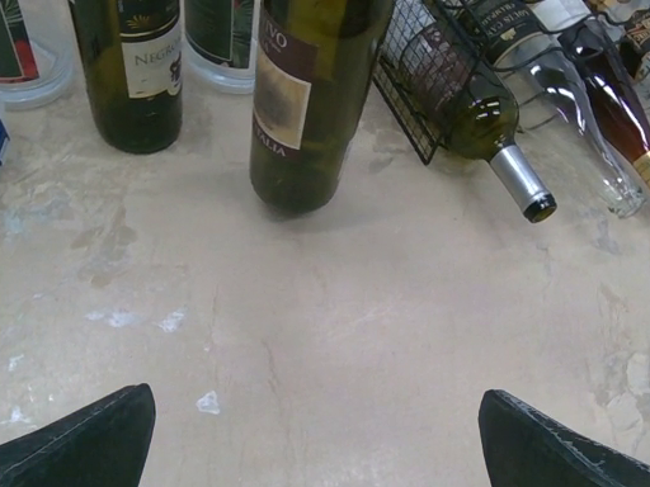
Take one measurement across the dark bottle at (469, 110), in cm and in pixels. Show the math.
True size ≈ 7.1 cm
Edges: (443, 134), (502, 83)
Apparent size = √((502 - 443)² + (134 - 83)²) = 78 px
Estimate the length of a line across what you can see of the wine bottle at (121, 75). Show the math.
True size ≈ 6.9 cm
Edges: (85, 77), (180, 74)
Apparent size = √((180 - 85)² + (77 - 74)²) = 95 px
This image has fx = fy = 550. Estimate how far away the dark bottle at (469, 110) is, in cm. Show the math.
Distance from the camera = focal length × true size / apparent size = 550 × 7.1 / 78 = 50.1 cm
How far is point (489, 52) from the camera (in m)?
0.549
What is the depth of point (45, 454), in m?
0.092
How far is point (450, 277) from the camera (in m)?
0.490
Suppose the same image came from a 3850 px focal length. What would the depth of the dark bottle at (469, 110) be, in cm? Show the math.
Distance from the camera = focal length × true size / apparent size = 3850 × 7.1 / 78 = 350.4 cm
